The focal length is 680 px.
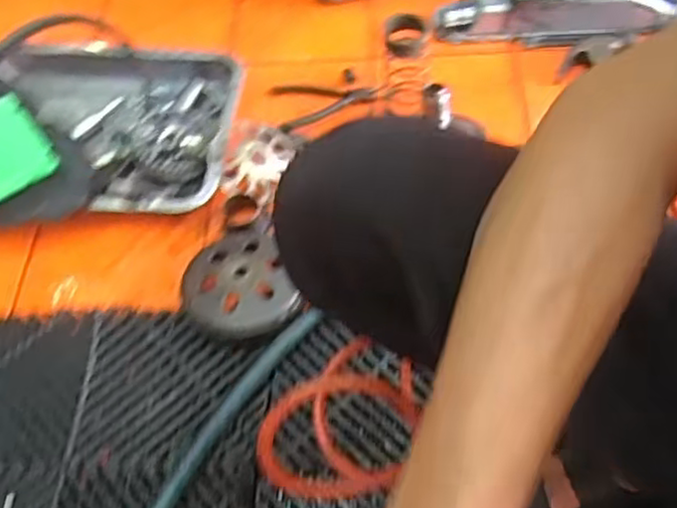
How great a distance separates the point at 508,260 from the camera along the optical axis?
0.270 meters

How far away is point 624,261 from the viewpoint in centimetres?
26.8

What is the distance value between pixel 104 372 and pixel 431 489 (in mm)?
575

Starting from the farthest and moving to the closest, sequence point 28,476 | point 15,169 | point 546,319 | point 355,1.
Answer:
point 355,1
point 15,169
point 28,476
point 546,319

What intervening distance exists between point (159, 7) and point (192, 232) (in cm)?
44.7

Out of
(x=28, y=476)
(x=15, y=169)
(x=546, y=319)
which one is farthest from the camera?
(x=15, y=169)

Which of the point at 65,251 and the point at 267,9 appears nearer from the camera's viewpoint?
the point at 65,251

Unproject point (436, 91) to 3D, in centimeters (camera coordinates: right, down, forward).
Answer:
(11.6, -18.8, 78.4)

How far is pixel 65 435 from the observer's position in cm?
71.8

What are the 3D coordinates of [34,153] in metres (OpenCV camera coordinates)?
(-0.332, -0.111, 0.803)

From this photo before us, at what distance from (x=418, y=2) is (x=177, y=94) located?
0.382m

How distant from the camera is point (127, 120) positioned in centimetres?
92.9

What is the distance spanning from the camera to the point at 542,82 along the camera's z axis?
2.898 ft

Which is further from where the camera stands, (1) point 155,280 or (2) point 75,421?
(1) point 155,280

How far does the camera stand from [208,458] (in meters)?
0.683

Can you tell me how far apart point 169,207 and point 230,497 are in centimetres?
33.4

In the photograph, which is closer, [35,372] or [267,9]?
[35,372]

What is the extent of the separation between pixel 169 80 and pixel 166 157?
16.2 centimetres

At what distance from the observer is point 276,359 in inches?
28.24

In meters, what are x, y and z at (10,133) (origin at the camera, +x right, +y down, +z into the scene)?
(-0.363, -0.135, 0.818)

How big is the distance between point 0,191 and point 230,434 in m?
0.368

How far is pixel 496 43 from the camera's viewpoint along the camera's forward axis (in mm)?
938

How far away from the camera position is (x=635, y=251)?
27.0cm
